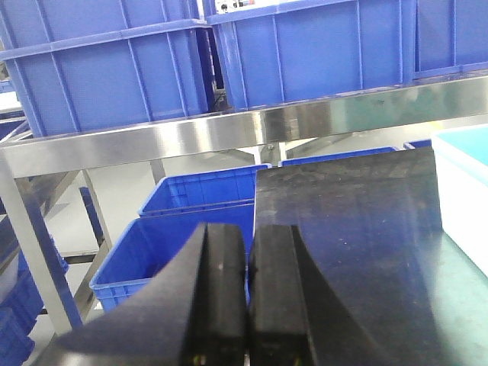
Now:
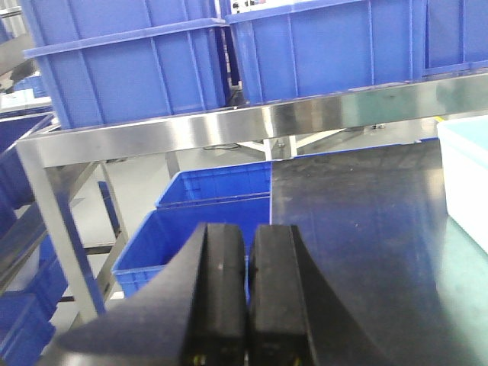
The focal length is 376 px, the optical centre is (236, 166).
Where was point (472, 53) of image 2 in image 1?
[462, 56]
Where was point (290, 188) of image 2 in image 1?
[276, 200]
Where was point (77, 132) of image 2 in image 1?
[50, 140]
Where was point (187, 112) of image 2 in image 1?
[167, 118]
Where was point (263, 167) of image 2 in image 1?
[251, 171]
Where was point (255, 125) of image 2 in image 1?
[241, 131]
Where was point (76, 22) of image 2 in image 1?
[47, 23]
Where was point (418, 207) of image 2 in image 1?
[411, 222]
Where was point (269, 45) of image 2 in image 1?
[253, 48]
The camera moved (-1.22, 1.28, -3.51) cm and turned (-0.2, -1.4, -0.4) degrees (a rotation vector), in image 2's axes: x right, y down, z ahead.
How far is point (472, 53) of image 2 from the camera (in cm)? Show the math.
Match in image 1: (462, 56)
Lens distortion: small
Corrected for the turn = (462, 56) rotated by (0.2, 1.4, 0.4) degrees = (476, 55)
Shift in x = 476 - 472 = 4 px, too small to triangulate
Depth by eye ≈ 76.1 cm
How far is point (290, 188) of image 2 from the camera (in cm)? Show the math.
Match in image 1: (276, 200)
Lens distortion: small
Corrected for the turn = (276, 200) rotated by (0.2, 1.4, 0.4) degrees = (285, 199)
Shift in y = 199 - 188 = 11 px
Pixels from centre = 199 - 166 = 33 px
Depth = (focal length × move down - pixels from centre × move ahead) / shift = (376 × 1.28 - 33 × (-3.51)) / 11 = (481.28 - (-115.83)) / 11 = 597.11 / 11 = 54.3 cm
